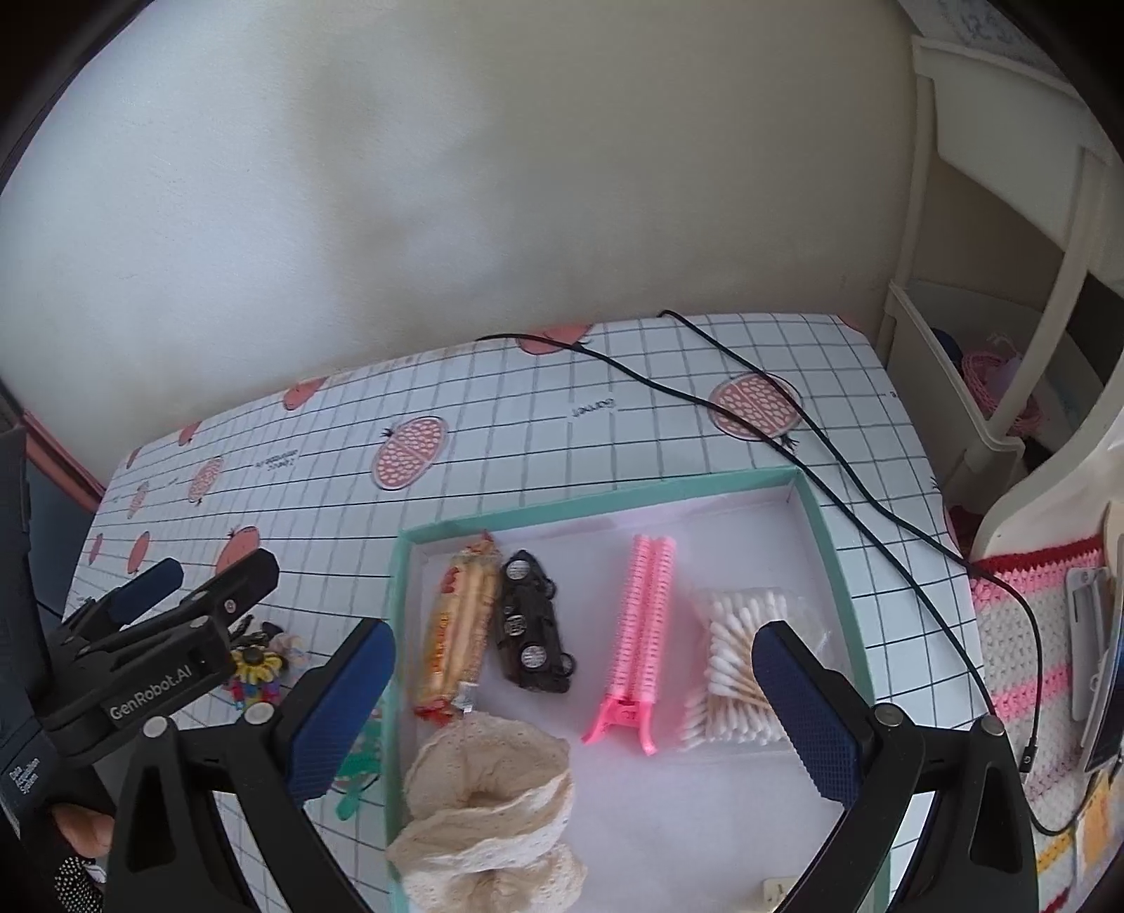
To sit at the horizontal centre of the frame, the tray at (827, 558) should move left.
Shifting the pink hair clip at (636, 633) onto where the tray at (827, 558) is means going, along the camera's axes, 97 millimetres right, 31 millimetres up and 3 millimetres back.
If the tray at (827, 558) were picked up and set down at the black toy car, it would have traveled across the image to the left.
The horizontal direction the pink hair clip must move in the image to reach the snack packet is left.
